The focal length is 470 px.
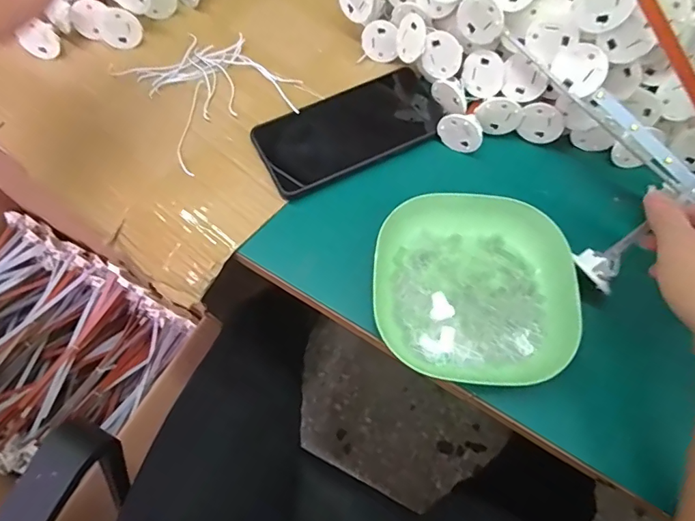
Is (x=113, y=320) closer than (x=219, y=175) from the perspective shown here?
No

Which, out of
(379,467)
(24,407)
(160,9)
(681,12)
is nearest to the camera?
(681,12)

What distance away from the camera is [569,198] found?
410 mm

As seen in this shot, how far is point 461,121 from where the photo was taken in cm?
39.2

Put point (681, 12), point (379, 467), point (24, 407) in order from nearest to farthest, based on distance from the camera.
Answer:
1. point (681, 12)
2. point (24, 407)
3. point (379, 467)

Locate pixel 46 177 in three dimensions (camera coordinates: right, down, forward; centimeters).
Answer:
(-27.4, -7.6, 42.4)

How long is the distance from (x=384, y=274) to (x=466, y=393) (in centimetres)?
10.4

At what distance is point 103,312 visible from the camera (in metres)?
0.908

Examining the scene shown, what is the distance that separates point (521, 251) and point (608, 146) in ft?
0.425

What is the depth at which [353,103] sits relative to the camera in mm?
422

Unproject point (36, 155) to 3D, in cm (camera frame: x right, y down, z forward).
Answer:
(-28.6, -9.7, 42.8)

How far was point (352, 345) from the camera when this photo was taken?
1071 mm

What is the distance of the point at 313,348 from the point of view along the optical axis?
1.078 metres

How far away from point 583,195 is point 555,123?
0.217 ft

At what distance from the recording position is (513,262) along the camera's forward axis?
14.71 inches

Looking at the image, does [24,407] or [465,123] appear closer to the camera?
[465,123]

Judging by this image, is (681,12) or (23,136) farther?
(23,136)

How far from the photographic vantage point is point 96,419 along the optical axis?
89.2 centimetres

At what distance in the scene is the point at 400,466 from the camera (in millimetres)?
1012

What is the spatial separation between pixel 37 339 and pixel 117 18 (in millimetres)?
776

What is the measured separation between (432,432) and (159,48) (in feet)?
2.926

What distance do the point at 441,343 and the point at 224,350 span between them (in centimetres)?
36.1

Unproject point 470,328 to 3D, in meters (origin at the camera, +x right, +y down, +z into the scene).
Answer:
(0.089, 0.049, 0.345)
